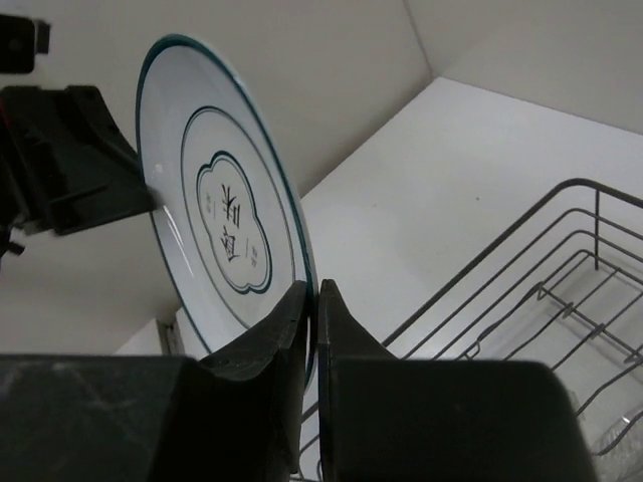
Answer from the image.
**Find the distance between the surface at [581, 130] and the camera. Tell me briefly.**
53 cm, roughly.

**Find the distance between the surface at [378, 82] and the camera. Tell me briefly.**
74 cm, roughly.

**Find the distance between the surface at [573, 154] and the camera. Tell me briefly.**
52 cm, roughly.

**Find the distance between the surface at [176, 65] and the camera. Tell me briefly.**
18 cm, roughly.

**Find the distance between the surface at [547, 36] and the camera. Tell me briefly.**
49 cm, roughly.

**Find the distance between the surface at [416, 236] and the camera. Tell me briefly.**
57 cm, roughly.

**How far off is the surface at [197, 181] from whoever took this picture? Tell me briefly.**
That's 21 cm.

